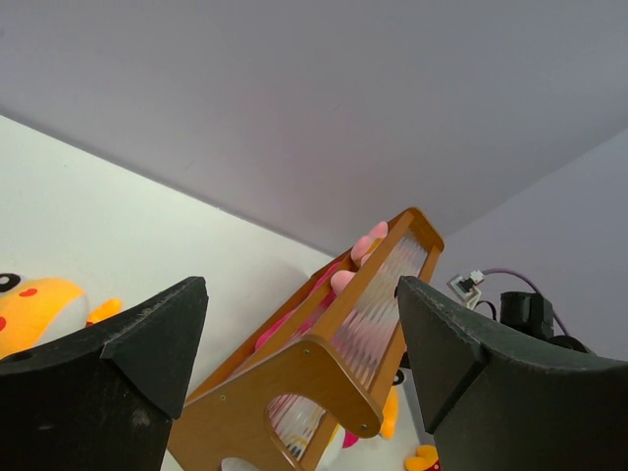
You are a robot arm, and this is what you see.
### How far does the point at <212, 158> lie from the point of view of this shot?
27.9in

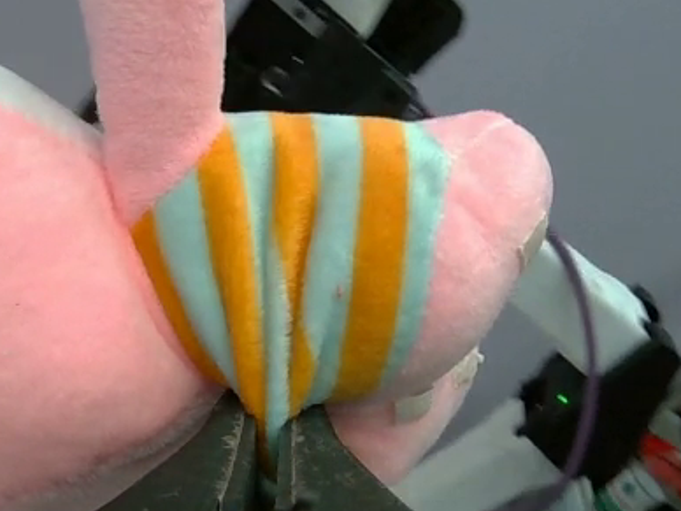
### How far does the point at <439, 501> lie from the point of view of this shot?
22.4in

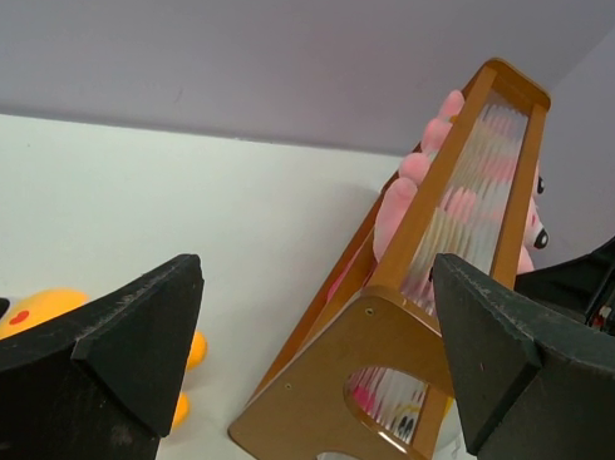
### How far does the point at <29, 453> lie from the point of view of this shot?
2.8in

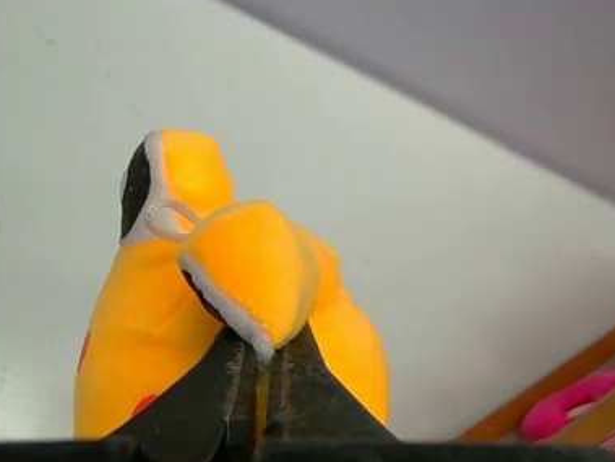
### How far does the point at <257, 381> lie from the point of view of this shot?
3.9in

